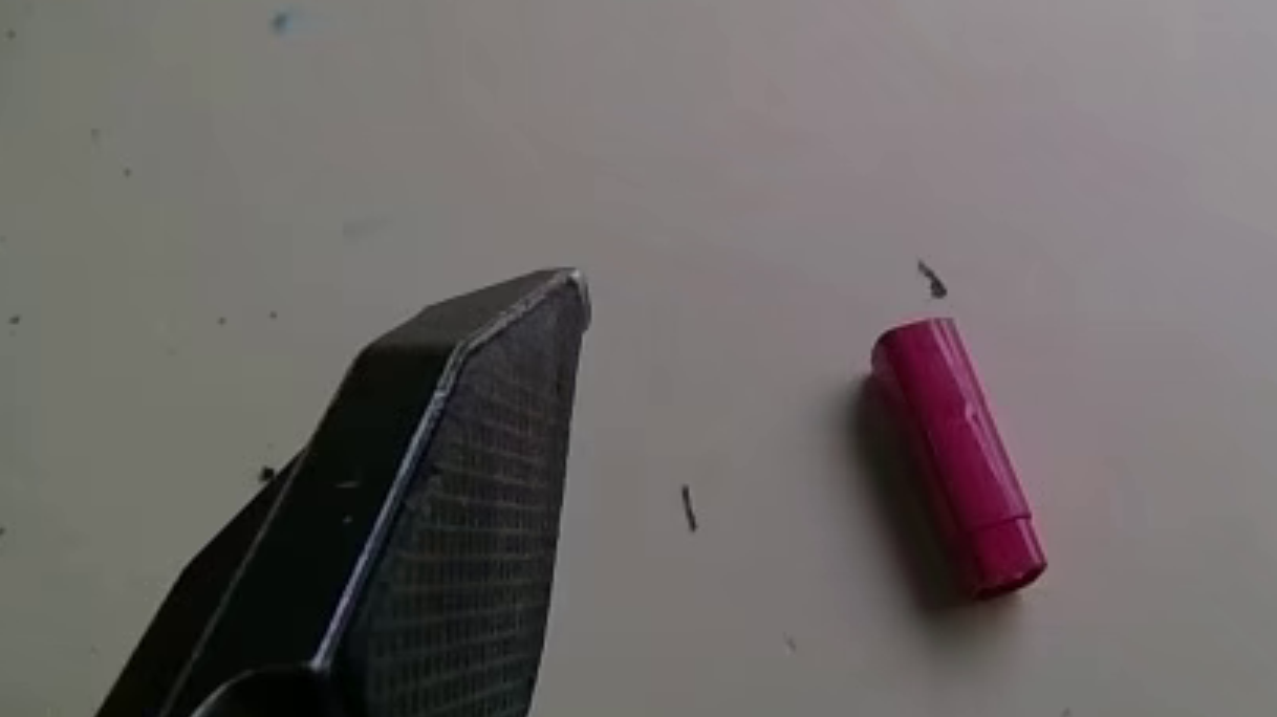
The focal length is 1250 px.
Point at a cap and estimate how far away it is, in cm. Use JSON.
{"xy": [954, 457], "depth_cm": 14.5}
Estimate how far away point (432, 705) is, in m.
0.07
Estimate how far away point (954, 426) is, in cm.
14.6
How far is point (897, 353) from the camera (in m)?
0.15
